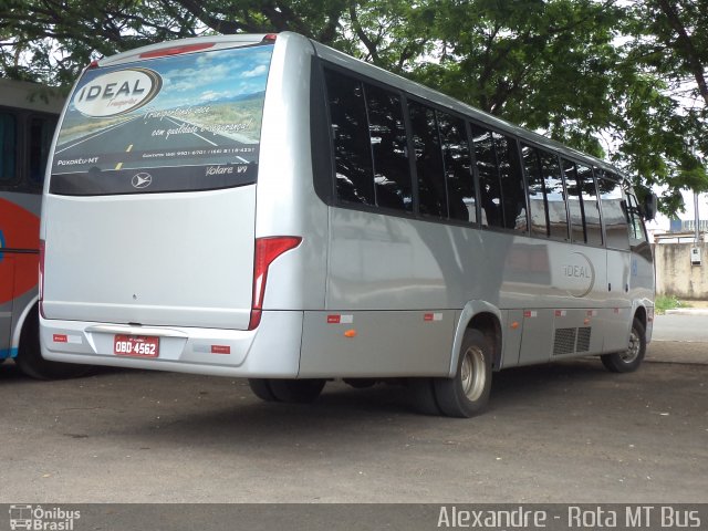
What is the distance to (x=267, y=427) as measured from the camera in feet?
27.0

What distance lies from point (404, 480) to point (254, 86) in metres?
2.93

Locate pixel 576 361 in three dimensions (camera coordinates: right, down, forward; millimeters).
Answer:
(3390, 1455, 14914)

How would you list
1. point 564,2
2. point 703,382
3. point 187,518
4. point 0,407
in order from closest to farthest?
point 187,518, point 0,407, point 703,382, point 564,2

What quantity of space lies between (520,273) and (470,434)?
85.8 inches

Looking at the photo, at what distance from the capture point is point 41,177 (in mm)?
10867

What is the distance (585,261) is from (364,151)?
4790mm

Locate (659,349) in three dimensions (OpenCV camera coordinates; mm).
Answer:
(5253, 1434, 16844)

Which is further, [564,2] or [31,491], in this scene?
[564,2]

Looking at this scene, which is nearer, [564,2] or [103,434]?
[103,434]

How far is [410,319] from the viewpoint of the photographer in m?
7.73

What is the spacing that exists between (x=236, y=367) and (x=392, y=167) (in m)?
2.14

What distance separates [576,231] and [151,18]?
666 centimetres

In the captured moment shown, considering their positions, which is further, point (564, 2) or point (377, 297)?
point (564, 2)

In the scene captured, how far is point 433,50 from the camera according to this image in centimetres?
1605

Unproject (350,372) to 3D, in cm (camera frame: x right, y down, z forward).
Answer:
(-3, 77, 710)

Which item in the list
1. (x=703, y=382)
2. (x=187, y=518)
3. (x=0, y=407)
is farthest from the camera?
(x=703, y=382)

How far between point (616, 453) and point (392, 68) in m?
9.39

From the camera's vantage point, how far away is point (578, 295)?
11016 millimetres

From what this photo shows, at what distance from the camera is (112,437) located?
766cm

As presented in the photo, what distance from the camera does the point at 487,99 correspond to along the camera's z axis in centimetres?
1552

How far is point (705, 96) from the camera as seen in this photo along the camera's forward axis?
13438 millimetres

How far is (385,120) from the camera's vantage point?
7762mm
